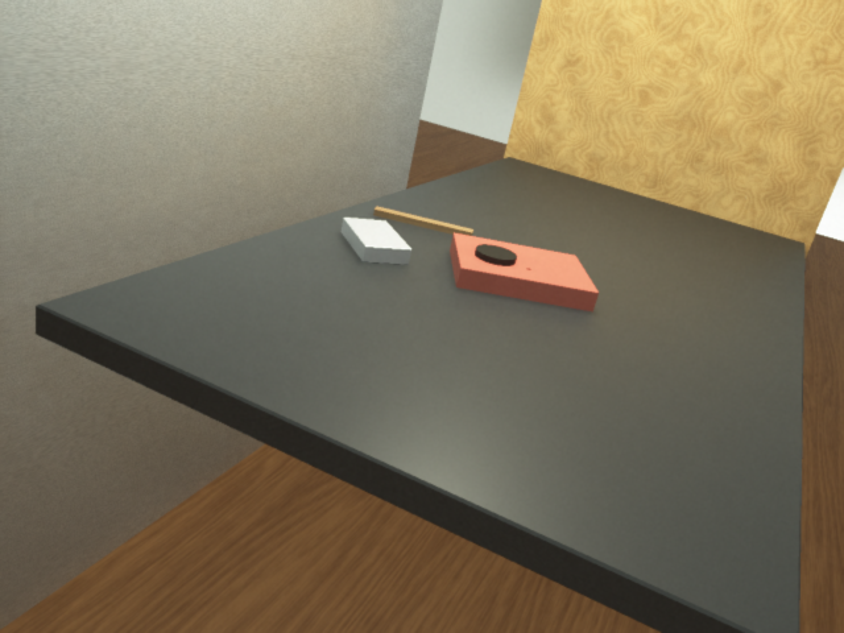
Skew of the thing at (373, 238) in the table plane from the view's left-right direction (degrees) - 70°
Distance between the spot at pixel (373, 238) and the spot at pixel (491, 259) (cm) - 14.1 centimetres
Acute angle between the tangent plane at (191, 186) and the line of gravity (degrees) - 0°
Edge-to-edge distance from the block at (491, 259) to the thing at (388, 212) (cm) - 6.8 centimetres
